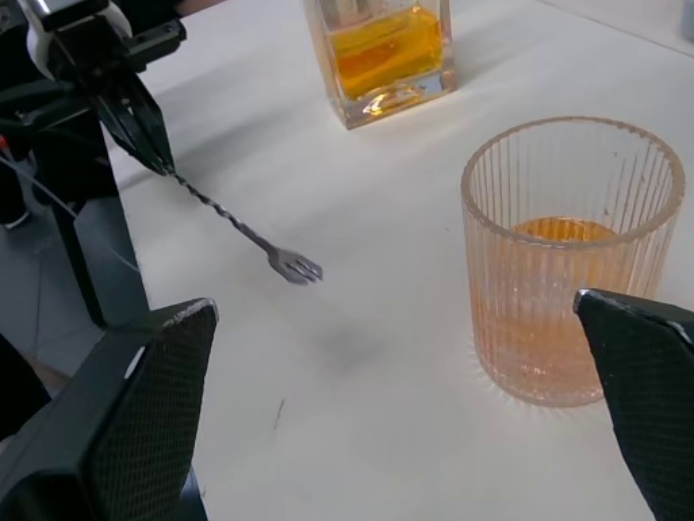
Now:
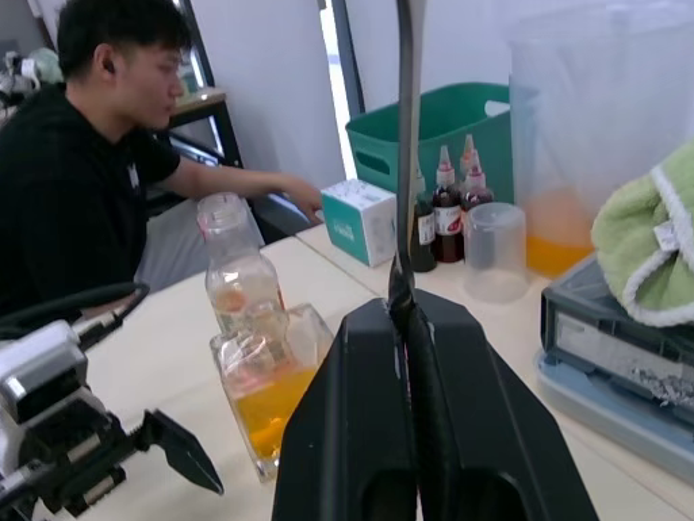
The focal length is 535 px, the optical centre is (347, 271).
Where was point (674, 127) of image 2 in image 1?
out of view
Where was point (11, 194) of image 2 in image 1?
out of view
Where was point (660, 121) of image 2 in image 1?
out of view
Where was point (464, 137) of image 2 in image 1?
out of view
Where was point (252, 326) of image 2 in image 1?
out of view
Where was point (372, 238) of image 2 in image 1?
out of view
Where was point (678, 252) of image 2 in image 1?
out of view
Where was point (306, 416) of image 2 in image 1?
on the gripper
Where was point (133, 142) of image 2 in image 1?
out of view
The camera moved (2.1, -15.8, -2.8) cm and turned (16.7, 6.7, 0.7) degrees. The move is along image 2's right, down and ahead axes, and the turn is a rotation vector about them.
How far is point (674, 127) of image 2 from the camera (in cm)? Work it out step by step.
Same point in image 1: out of view, so can't triangulate
Depth ≈ 49.9 cm
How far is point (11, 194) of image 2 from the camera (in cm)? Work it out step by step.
Same point in image 1: out of view, so can't triangulate
Depth ≈ 91.1 cm
